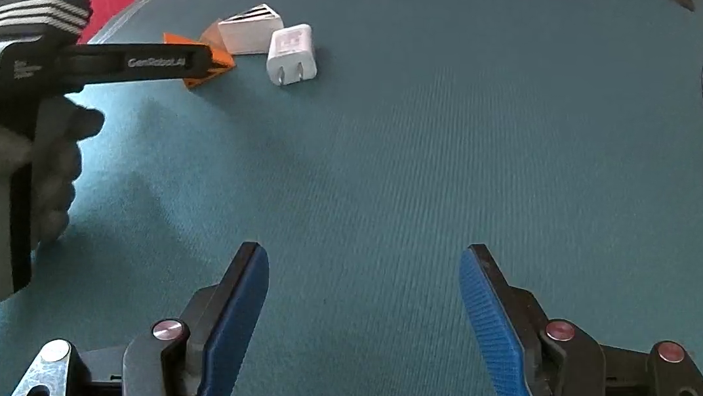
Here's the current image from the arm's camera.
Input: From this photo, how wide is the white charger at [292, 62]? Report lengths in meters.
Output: approximately 0.029 meters
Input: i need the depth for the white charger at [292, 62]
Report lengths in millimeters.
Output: approximately 251 millimeters
